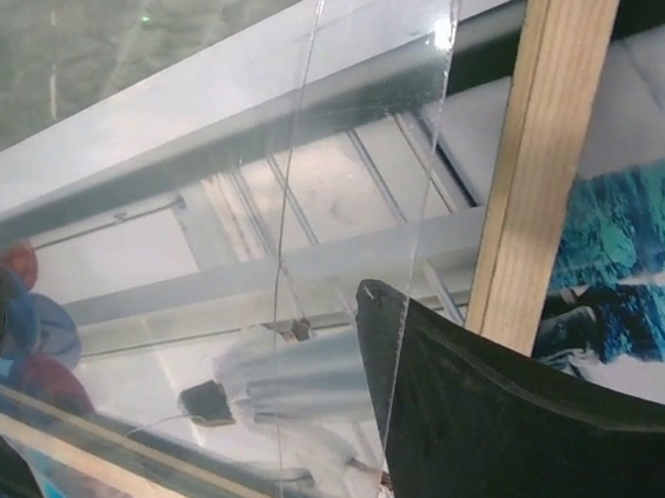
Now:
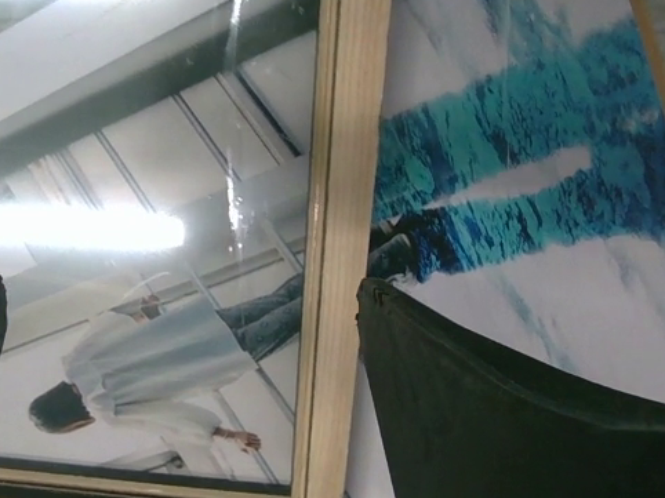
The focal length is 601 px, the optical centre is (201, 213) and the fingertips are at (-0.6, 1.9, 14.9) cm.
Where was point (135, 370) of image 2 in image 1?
[279, 385]
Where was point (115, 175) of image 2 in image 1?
[281, 201]
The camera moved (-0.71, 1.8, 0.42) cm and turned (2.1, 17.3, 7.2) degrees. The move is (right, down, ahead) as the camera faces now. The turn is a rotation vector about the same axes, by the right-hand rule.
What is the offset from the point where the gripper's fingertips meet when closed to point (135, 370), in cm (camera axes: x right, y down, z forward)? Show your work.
Match in image 1: (279, 385)
Lens distortion: small
Without the rotation = (279, 385) rotated by (-2.1, -17.3, -7.2) degrees = (119, 410)
Disparity in y = 410 - 370 = 40 px
Pixels from centre = 410 - 213 = 197 px
Depth = (focal length * move down - pixels from centre * move ahead) / disparity = (601 * 1.8 - 197 * 0.42) / 40 = (1081.8 - 82.74) / 40 = 999.06 / 40 = 25.0 cm
Right of the camera = (x - centre x) * depth / focal length = (135 - 201) * 25.0 / 601 = -2.7 cm
Down from the camera = (y - centre y) * depth / focal length = (370 - 213) * 25.0 / 601 = 6.5 cm
From the fingertips = (right, down, depth) - fingertips = (-2.7, 6.5, 25.0) - (-0.6, 1.9, 14.9) = (-2.1, 4.6, 10.1) cm
Between the fingers? no
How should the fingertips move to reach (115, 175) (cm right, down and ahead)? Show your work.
Match in image 1: (281, 201)
Lens distortion: small
Without the rotation = (281, 201) rotated by (-2.1, -17.3, -7.2) degrees = (98, 225)
Disparity in y = 225 - 175 = 50 px
Pixels from centre = 225 - 213 = 12 px
Depth = (focal length * move down - pixels from centre * move ahead) / disparity = (601 * 1.8 - 12 * 0.42) / 50 = (1081.8 - 5.04) / 50 = 1076.76 / 50 = 21.5 cm
Right of the camera = (x - centre x) * depth / focal length = (115 - 201) * 21.5 / 601 = -3.1 cm
Down from the camera = (y - centre y) * depth / focal length = (175 - 213) * 21.5 / 601 = -1.4 cm
From the fingertips = (right, down, depth) - fingertips = (-3.1, -1.4, 21.5) - (-0.6, 1.9, 14.9) = (-2.5, -3.3, 6.6) cm
Between the fingers? no
